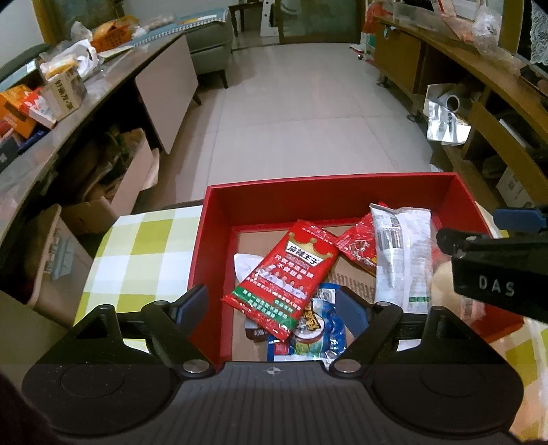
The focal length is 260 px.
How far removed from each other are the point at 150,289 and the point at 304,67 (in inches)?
59.94

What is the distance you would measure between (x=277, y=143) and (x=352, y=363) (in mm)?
854

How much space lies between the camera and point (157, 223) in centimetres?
32.9

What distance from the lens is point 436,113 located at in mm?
605

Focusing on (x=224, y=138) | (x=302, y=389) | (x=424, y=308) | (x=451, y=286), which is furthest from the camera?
(x=224, y=138)

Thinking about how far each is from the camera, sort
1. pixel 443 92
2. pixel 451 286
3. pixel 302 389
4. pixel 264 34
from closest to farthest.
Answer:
pixel 302 389
pixel 451 286
pixel 443 92
pixel 264 34

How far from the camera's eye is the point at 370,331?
0.252 feet

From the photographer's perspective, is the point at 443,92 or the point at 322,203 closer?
the point at 322,203

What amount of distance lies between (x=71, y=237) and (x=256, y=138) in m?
0.694

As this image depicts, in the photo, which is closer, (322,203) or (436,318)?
(436,318)

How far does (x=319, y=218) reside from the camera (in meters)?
0.293

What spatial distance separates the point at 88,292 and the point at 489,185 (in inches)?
34.29

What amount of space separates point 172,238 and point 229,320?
13.6 centimetres

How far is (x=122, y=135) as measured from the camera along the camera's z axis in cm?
54.7

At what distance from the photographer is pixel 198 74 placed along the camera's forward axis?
3.529ft

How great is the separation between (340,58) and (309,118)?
92.8cm

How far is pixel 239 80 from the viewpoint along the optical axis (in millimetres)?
1255

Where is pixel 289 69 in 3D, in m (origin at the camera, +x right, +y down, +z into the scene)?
(0.095, -0.964, 1.300)

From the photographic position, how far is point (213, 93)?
118.0 centimetres

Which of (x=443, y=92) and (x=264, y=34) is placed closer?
(x=443, y=92)

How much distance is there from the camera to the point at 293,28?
169.4cm

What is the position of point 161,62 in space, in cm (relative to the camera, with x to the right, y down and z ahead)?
(-35.4, -53.6, 62.0)

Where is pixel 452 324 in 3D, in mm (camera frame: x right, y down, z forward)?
(66, 34, 72)
